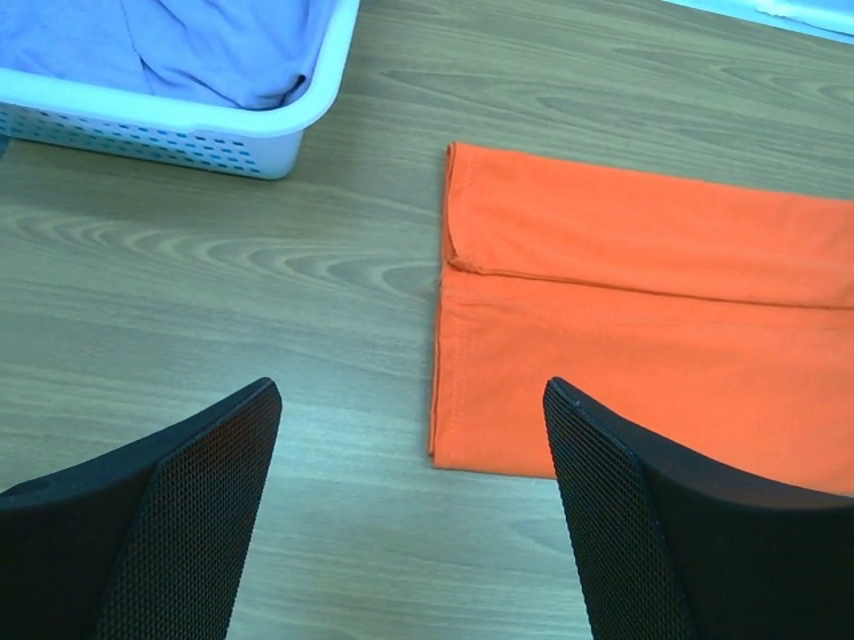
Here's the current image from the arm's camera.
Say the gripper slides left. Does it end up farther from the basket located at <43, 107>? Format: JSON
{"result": false}
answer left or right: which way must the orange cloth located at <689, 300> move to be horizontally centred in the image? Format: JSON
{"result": "left"}
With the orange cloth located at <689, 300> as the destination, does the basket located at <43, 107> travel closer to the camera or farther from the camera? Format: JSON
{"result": "farther"}
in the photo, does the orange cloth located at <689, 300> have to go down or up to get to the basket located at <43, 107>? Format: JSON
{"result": "up"}
